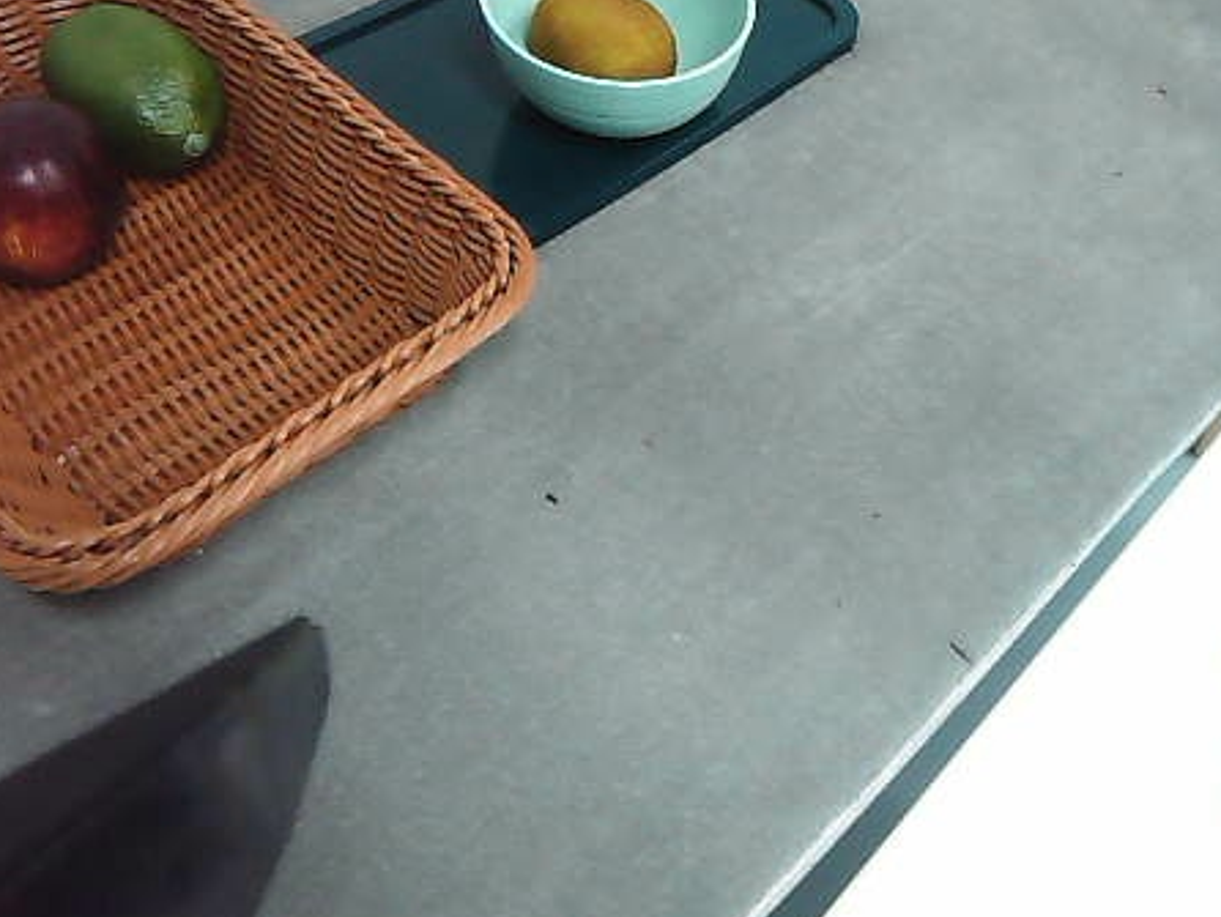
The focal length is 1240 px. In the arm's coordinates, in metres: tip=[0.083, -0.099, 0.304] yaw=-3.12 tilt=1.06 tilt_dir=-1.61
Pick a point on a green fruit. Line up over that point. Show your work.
Green fruit: pixel (140, 86)
Where the gripper would land: below the image
Error right in the image ≈ -0.226 m
Error up in the image ≈ 0.324 m
Image right, in the arm's axes = (cos(yaw), sin(yaw)) = (cos(-3.12), sin(-3.12)) = (-1.000, -0.022)
Image up, in the arm's axes = (-sin(yaw), cos(yaw)) = (0.022, -1.000)
Move = error right × image right + error up × image up = -0.226 × (-1.000, -0.022) + 0.324 × (0.022, -1.000) = (0.233, -0.319) m
Goal = tip + move = (0.083, -0.099) + (0.233, -0.319) = (0.316, -0.418) m
Distance to move = √(0.233² + (-0.319)²) = 0.395 m
Lined up already (within 0.02 m)? 0.395 ≥ 0.02, so no
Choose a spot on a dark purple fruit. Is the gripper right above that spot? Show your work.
Dark purple fruit: pixel (26, 190)
Where the gripper would land: below the image
Error right in the image ≈ -0.246 m
Error up in the image ≈ 0.265 m
Image right, in the arm's axes = (cos(yaw), sin(yaw)) = (cos(-3.12), sin(-3.12)) = (-1.000, -0.022)
Image up, in the arm's axes = (-sin(yaw), cos(yaw)) = (0.022, -1.000)
Move = error right × image right + error up × image up = -0.246 × (-1.000, -0.022) + 0.265 × (0.022, -1.000) = (0.252, -0.260) m
Goal = tip + move = (0.083, -0.099) + (0.252, -0.260) = (0.335, -0.359) m
Distance to move = √(0.252² + (-0.260)²) = 0.362 m
Lined up (within 0.02 m)? 0.362 ≥ 0.02, so no
